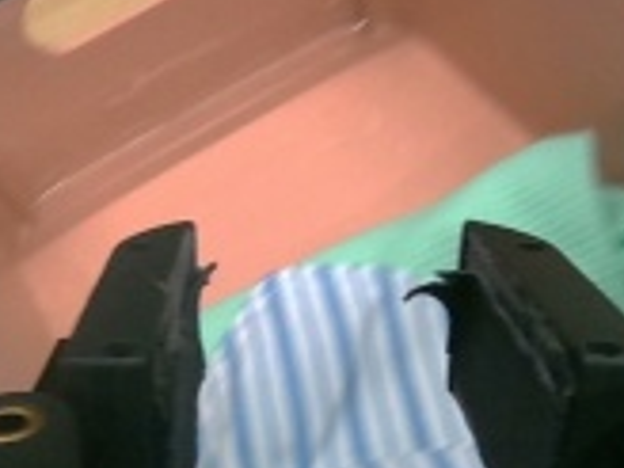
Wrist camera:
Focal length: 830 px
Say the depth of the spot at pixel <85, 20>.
I'd estimate 11.4 inches.
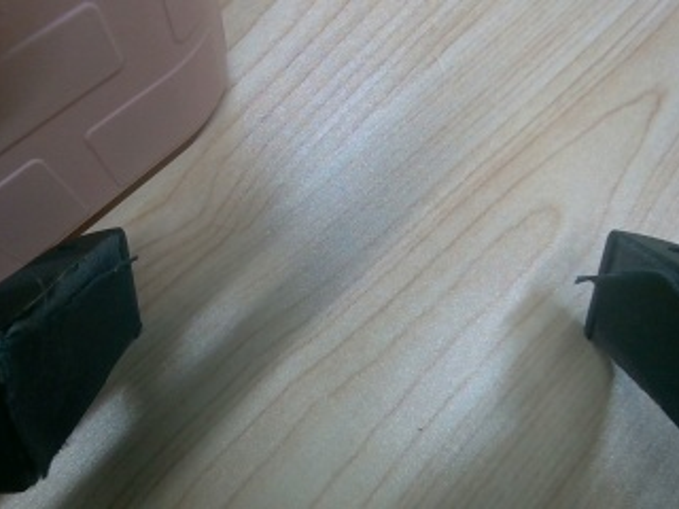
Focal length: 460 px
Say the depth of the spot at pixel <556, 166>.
I'd estimate 4.5 inches.
